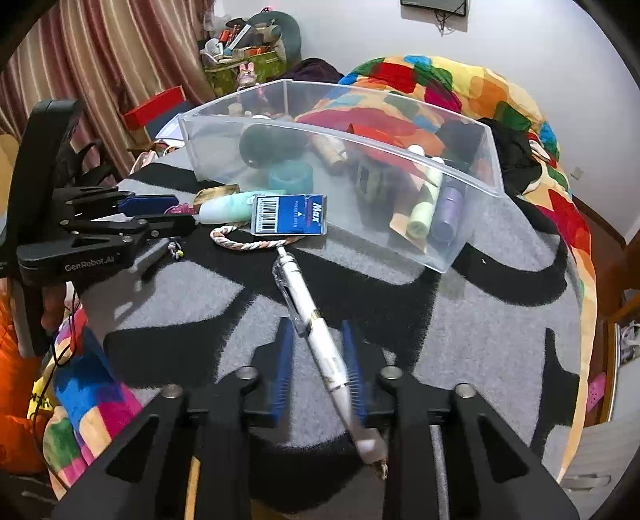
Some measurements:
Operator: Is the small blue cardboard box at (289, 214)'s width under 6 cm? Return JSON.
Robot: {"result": true}
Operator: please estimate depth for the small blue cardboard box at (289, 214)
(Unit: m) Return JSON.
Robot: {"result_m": 0.161}
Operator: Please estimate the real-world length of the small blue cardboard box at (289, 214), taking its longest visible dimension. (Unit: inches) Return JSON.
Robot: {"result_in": 2.0}
